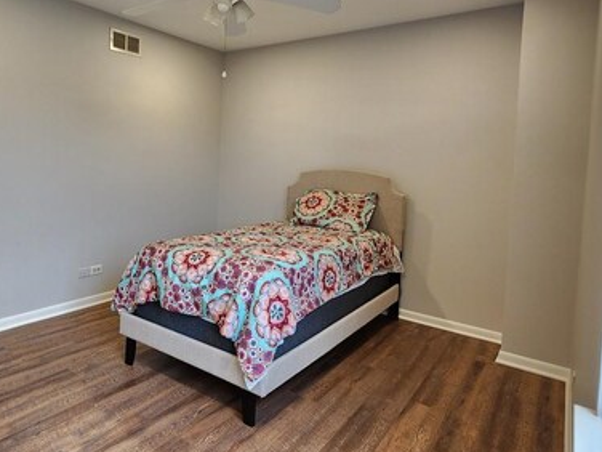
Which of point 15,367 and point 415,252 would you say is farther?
point 415,252

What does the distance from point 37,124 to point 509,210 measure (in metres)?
3.53

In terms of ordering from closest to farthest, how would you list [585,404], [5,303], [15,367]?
[585,404] < [15,367] < [5,303]

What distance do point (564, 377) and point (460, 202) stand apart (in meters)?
1.30

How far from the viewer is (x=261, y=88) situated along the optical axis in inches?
178

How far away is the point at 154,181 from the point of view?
4115 millimetres

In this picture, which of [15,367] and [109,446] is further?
[15,367]

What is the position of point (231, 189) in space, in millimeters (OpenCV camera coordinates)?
(-802, -414, 4850)

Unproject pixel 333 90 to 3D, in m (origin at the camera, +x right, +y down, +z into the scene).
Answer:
(0.28, -1.28, 4.15)

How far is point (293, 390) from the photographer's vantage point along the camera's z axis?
2681 mm

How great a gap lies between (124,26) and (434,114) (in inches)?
108

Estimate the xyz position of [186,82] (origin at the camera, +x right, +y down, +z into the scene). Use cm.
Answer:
(-118, -148, 427)

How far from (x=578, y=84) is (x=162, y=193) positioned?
3.33 metres

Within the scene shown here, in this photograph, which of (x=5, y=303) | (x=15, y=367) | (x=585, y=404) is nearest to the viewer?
(x=585, y=404)

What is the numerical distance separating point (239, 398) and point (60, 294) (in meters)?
1.86

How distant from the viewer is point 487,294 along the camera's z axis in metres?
3.76

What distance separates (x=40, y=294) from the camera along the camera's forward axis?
126 inches

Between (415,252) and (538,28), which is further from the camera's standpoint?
(415,252)

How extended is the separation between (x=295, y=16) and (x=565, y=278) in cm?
263

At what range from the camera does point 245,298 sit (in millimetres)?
2231

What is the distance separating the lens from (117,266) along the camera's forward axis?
12.6 feet

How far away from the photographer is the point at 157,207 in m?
4.19

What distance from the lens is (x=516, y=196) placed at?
10.6 ft
